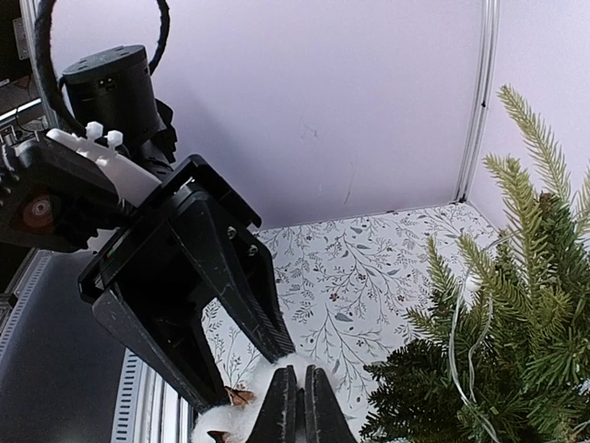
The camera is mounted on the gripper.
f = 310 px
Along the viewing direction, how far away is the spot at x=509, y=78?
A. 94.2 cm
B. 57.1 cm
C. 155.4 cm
B

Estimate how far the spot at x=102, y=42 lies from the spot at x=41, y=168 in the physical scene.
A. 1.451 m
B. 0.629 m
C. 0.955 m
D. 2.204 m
B

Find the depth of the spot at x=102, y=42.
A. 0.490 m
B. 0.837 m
A

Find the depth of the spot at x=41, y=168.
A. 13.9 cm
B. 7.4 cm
B

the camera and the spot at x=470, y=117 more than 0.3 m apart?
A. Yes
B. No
A

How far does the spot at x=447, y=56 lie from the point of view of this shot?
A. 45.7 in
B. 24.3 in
B

